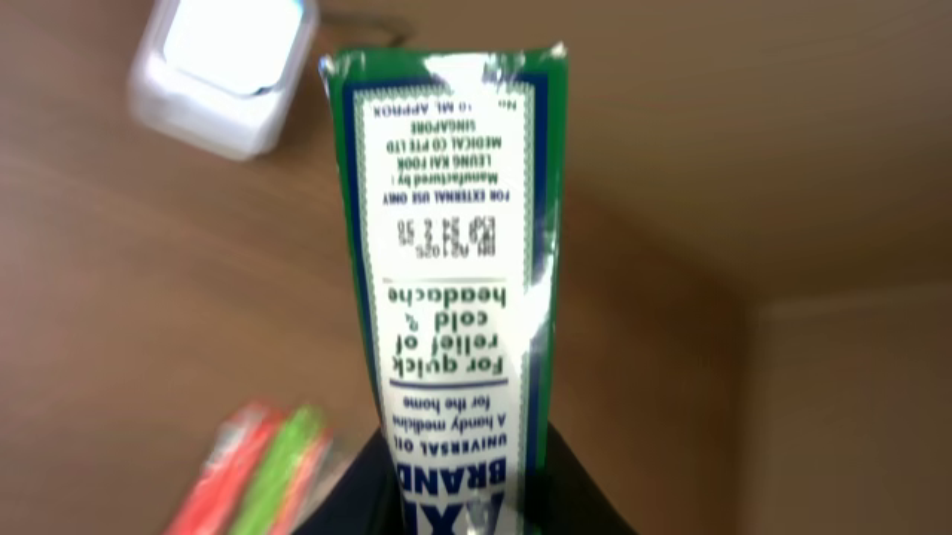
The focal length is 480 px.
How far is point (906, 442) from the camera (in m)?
0.577
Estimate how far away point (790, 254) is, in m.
0.626
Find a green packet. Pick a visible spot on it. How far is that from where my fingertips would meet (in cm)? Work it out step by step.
Where the fingertips would meet: at (470, 442), depth ≈ 9.5 cm
Green packet: at (448, 116), depth ≈ 5.9 cm
Forward = object depth − fingertip depth = 5.9 − 9.5 = -3.6 cm
Right of the fingertips ≈ -0.3 cm
Down from the fingertips ≈ -5.3 cm
Straight-line distance = √(forward² + right² + down²) = √((-3.6)² + (-0.3)² + (-5.3)²) = 6.4 cm
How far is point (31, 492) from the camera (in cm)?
30.9
